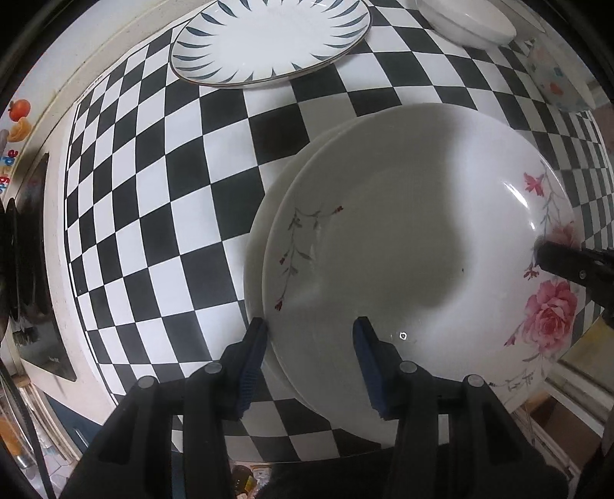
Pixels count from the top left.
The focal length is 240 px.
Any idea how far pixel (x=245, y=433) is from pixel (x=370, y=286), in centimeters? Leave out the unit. 16.4
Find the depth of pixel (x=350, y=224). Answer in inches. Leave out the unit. 4.7
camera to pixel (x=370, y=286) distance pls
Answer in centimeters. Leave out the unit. 12.8
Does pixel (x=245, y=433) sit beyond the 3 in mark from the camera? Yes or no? Yes.
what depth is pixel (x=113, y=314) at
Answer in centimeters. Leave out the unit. 16.5
